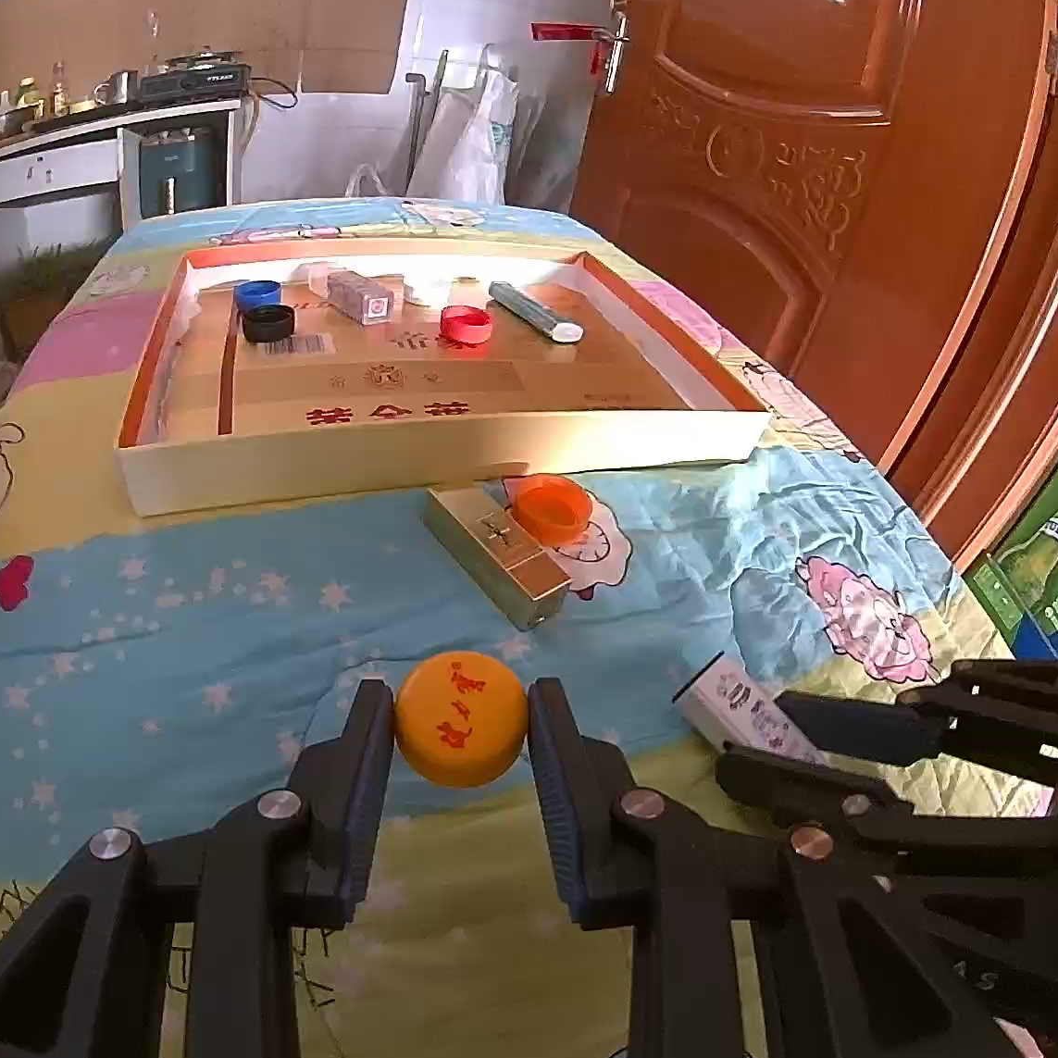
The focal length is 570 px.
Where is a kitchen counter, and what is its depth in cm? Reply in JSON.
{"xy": [80, 134], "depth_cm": 95.3}
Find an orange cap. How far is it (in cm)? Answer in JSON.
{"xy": [553, 506], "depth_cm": 21.5}
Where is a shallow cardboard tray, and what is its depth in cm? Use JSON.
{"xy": [377, 467], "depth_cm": 21.3}
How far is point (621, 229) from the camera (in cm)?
89.7
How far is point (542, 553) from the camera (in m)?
0.19
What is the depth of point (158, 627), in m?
0.16
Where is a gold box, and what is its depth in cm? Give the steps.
Location: (497, 555)
Endpoints: (443, 490), (553, 614)
Size in pixels = √((553 - 443)² + (614 - 490)²) = 166 px
True size ≈ 5.9 cm
Depth = focal length · true size / size in pixels = 570 · 5.9 / 166 = 20.3 cm
